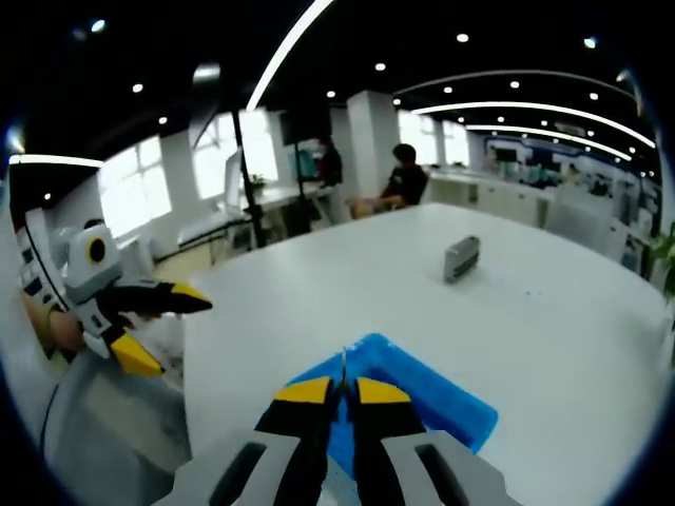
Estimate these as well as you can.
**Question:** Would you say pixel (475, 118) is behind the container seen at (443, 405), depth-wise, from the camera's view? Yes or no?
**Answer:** Yes

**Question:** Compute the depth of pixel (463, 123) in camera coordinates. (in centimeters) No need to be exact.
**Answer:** 488 cm

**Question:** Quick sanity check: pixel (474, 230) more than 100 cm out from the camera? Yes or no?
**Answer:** No

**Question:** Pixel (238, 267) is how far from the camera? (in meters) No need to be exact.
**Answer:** 0.60 m

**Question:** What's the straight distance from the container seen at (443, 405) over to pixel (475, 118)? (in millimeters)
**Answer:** 6888 mm

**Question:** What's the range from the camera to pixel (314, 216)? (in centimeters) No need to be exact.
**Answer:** 238 cm

